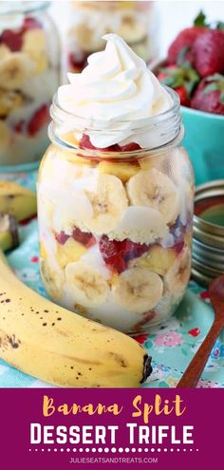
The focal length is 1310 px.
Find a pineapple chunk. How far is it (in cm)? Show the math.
Position in the image: (158, 259)
Endpoints: (132, 263), (176, 256)
Size in pixels = sqrt((176 - 132)^2 + (263 - 256)^2) = 45 px
Actual size: about 2.4 cm
Distance from the camera = focal length * actual size / size in pixels = 1310 * 2.4 / 45 = 69.9 cm
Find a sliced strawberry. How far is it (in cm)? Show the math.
Position in the image: (120, 253)
Endpoints: (102, 253), (147, 251)
Size in pixels = sqrt((147 - 102)^2 + (253 - 251)^2) = 45 px
Actual size: about 2.5 cm
Distance from the camera = focal length * actual size / size in pixels = 1310 * 2.5 / 45 = 72.8 cm
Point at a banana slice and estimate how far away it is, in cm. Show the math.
Position in the image: (106, 204)
Endpoints: (100, 234), (112, 175)
Size in pixels = sqrt((112 - 100)^2 + (234 - 175)^2) = 60 px
Actual size: about 3.2 cm
Distance from the camera = focal length * actual size / size in pixels = 1310 * 3.2 / 60 = 69.9 cm
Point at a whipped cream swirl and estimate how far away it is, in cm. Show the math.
Position in the image: (114, 95)
Endpoints: (103, 36), (128, 141)
Size in pixels = sqrt((128 - 103)^2 + (141 - 36)^2) = 108 px
Actual size: about 5.8 cm
Distance from the camera = focal length * actual size / size in pixels = 1310 * 5.8 / 108 = 70.4 cm
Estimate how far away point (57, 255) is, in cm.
72.9
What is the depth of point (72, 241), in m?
0.713
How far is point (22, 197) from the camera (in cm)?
83.6
